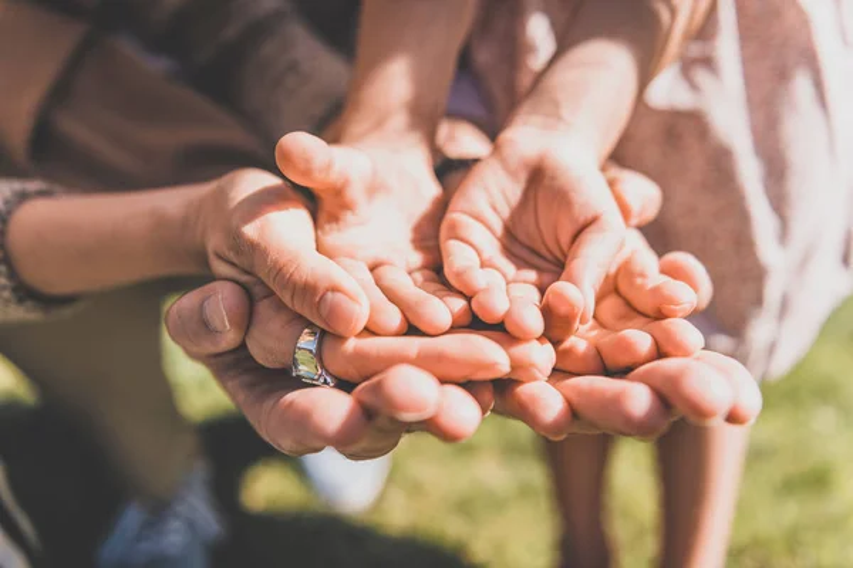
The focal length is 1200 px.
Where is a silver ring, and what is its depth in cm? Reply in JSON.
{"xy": [310, 358], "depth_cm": 41.7}
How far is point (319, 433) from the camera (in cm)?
38.6
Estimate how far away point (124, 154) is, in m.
0.58
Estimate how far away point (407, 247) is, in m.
0.47
